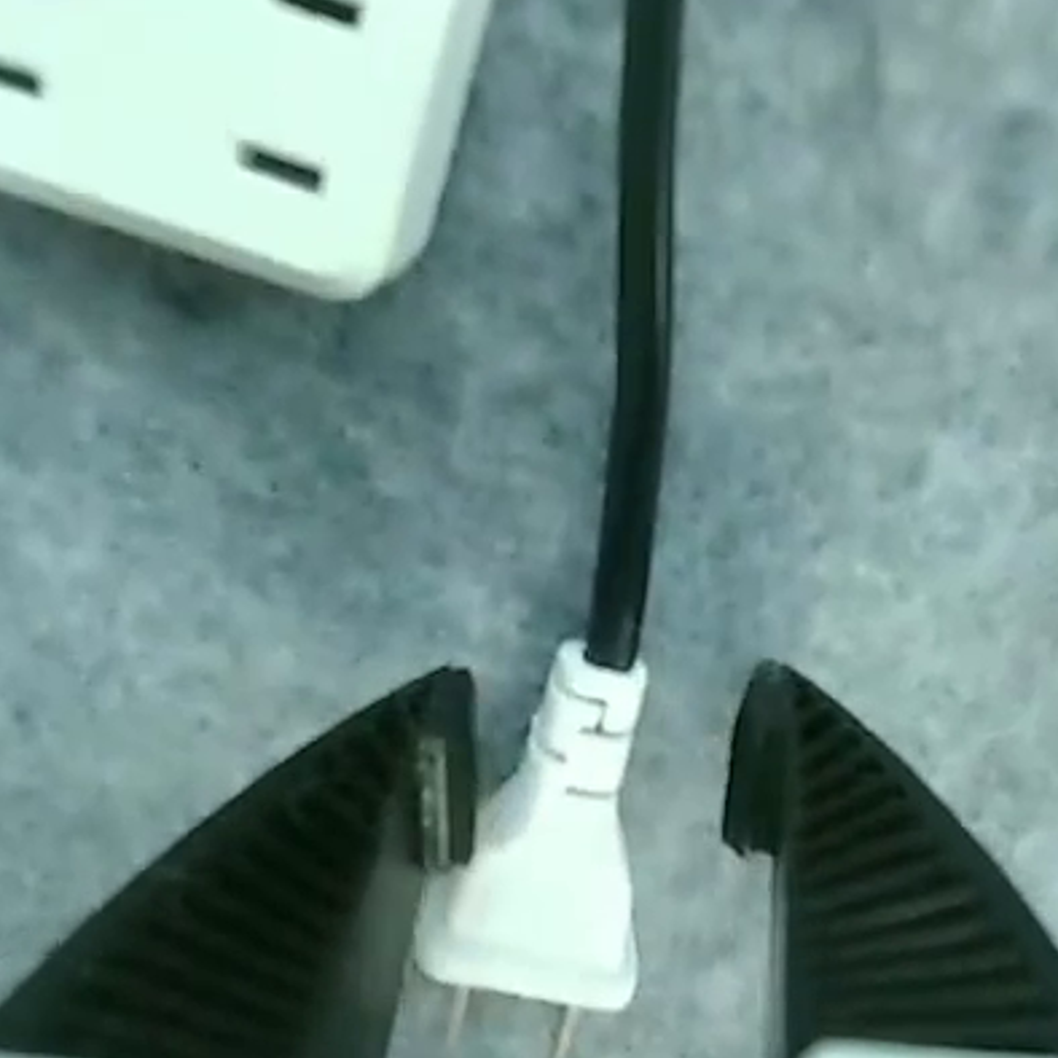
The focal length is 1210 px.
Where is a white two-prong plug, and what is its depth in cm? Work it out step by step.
Pixel: (535, 919)
Endpoints: (510, 994), (634, 667)
Span in the image = √((634 - 510)² + (994 - 667)²) = 350 px
Real span ≈ 3.8 cm
Distance from the camera = focal length · real span / span in the image = 1210 · 3.8 / 350 = 13.1 cm
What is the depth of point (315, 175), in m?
0.090
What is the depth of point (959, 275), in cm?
10.9
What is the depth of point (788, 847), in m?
0.099
